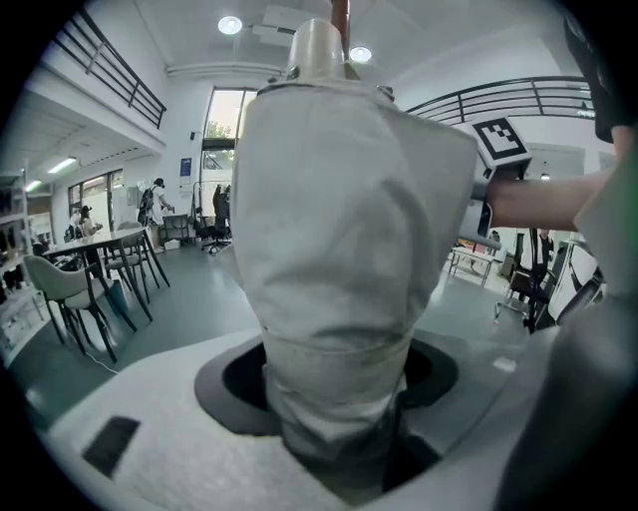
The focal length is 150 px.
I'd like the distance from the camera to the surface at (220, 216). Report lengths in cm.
258.6 cm
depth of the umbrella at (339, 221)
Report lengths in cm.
5.3 cm
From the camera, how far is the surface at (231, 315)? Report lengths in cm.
111.4 cm
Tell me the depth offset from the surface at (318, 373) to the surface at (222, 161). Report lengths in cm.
297.8 cm
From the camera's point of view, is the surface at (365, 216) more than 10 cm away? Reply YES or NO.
NO
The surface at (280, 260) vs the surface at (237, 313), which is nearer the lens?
The surface at (280, 260)
